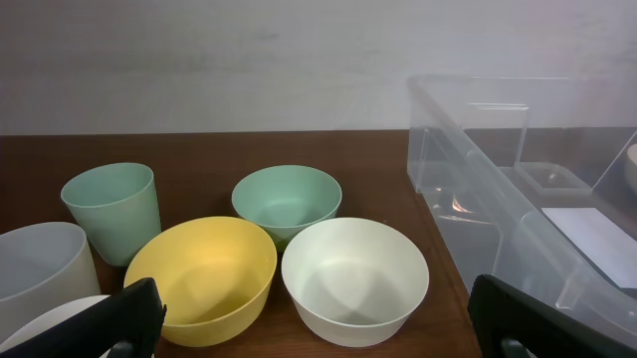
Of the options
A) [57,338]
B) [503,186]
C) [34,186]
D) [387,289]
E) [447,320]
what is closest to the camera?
[57,338]

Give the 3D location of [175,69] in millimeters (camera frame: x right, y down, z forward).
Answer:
(-248, -191, 554)

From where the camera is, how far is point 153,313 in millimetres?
91

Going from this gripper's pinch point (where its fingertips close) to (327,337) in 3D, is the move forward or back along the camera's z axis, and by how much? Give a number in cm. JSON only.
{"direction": "forward", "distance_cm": 15.7}

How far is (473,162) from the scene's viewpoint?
24.1cm

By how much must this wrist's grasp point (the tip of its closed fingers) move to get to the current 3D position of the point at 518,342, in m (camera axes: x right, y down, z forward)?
(0.048, 0.005, -0.020)

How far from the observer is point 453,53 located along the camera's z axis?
56.5 centimetres

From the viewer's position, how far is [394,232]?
0.301m

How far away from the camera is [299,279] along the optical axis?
0.293 meters

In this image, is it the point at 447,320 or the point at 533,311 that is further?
the point at 447,320

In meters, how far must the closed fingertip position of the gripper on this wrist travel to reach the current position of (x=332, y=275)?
0.226

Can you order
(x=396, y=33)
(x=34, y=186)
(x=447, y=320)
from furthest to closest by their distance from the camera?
(x=396, y=33), (x=34, y=186), (x=447, y=320)

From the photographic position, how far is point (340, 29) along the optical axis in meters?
0.535

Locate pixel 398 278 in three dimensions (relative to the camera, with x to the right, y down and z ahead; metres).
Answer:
(0.073, 0.091, 0.297)

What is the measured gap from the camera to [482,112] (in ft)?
1.489

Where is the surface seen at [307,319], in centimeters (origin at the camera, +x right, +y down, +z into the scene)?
(-1.0, 11.0, 25.3)

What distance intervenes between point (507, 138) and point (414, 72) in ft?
0.655

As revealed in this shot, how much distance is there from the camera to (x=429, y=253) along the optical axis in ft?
1.139

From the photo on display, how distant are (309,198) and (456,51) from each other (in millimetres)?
387

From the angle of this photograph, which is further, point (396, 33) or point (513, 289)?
point (396, 33)

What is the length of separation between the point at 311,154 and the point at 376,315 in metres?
0.313

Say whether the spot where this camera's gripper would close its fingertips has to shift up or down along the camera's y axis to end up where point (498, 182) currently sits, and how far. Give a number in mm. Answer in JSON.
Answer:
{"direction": "up", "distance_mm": 32}

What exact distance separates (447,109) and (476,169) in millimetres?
242

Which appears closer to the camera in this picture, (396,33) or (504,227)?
(504,227)

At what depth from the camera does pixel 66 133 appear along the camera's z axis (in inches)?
23.68

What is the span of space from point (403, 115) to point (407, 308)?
0.433 metres

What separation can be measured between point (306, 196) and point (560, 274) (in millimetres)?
291
